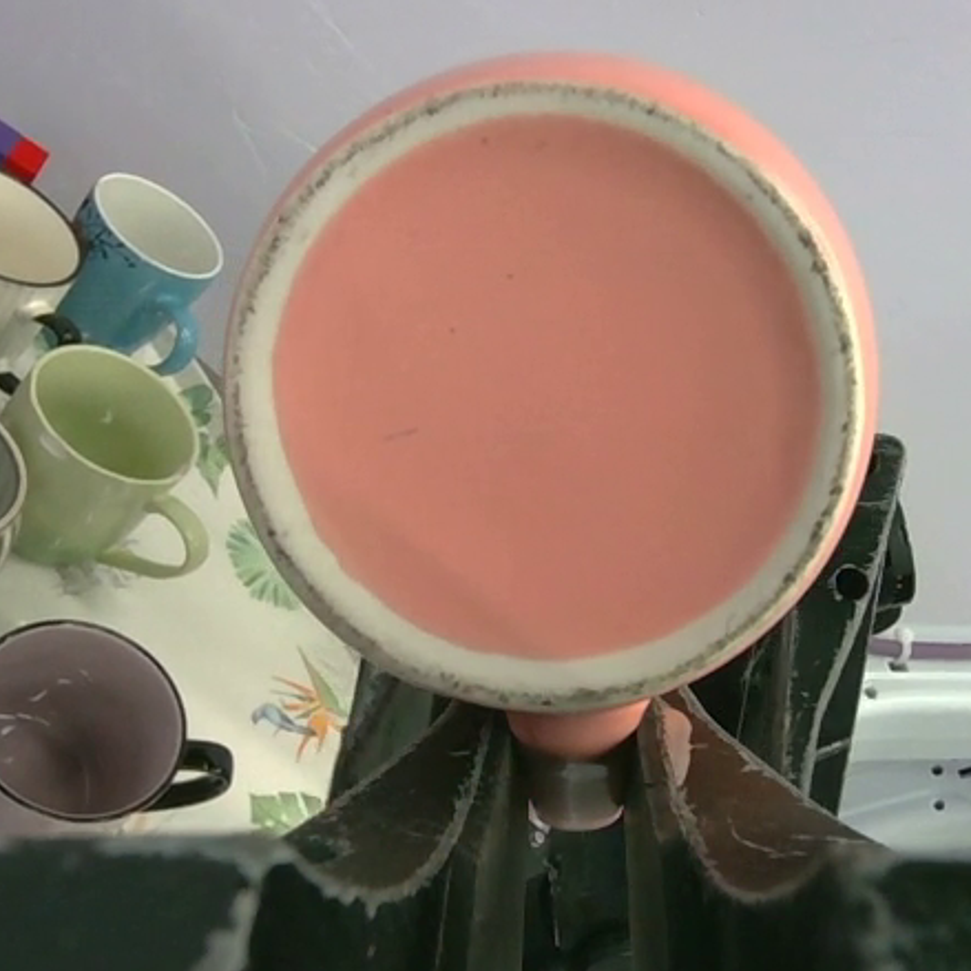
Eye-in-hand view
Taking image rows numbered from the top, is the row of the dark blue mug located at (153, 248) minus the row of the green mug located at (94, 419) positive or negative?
Negative.
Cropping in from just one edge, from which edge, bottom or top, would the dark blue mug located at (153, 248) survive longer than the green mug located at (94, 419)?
Bottom.
